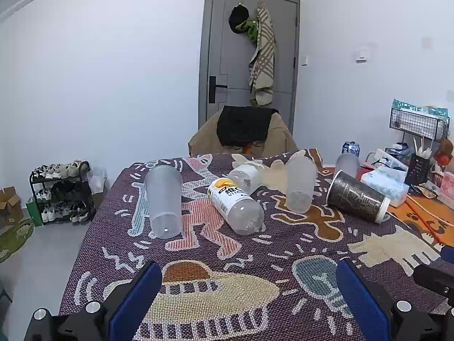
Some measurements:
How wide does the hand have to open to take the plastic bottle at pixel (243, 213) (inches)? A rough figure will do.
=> around 2 in
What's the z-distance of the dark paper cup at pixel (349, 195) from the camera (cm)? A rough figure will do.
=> around 44 cm
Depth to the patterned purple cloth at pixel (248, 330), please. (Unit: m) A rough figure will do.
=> around 0.22 m
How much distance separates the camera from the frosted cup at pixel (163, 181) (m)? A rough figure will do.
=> around 0.41 m
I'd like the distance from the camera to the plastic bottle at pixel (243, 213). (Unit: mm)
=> around 369 mm
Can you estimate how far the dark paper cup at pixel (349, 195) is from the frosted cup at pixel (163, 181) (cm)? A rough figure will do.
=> around 39 cm
